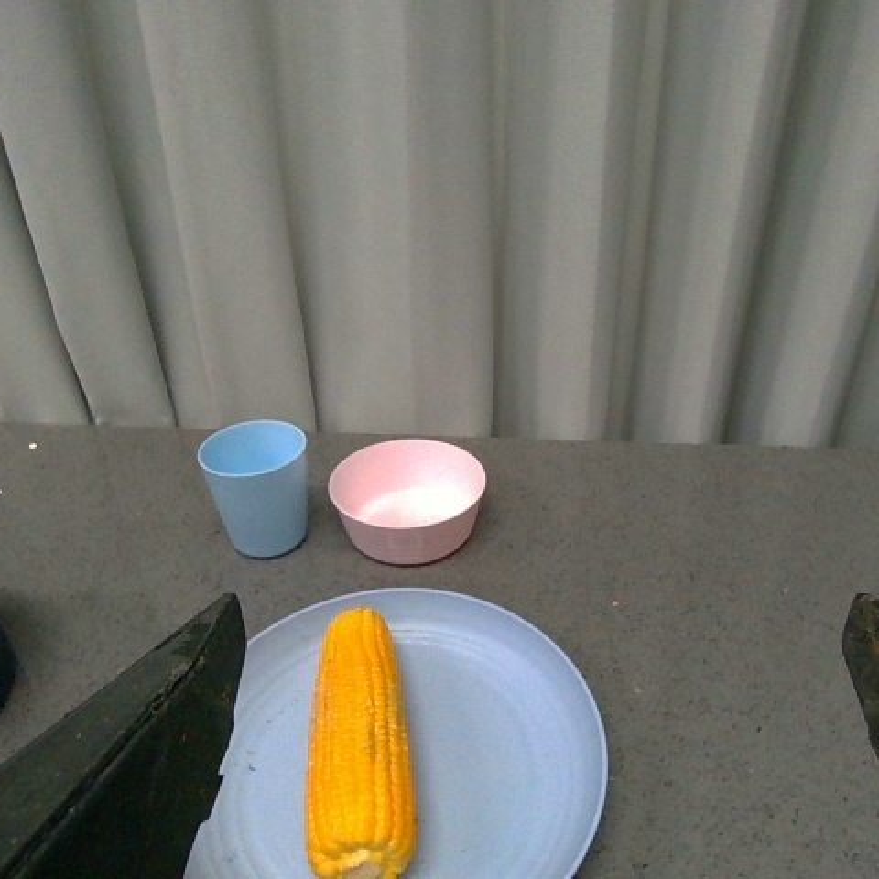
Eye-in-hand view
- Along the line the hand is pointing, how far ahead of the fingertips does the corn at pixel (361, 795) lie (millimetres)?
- 130 mm.
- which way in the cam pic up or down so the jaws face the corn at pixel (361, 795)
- Down.
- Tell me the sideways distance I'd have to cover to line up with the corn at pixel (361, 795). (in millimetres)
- 57 mm to the left.
